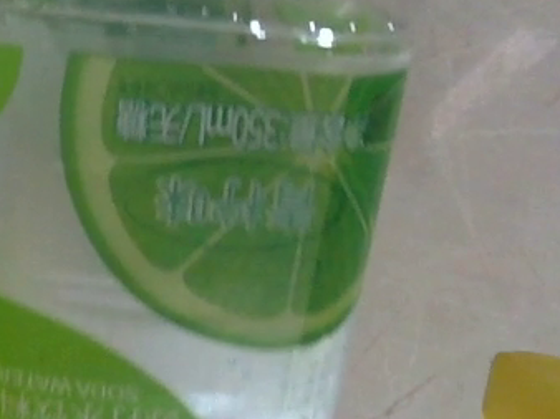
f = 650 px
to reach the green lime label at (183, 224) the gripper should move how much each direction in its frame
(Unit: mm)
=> left by 3 / up by 32 / back by 7
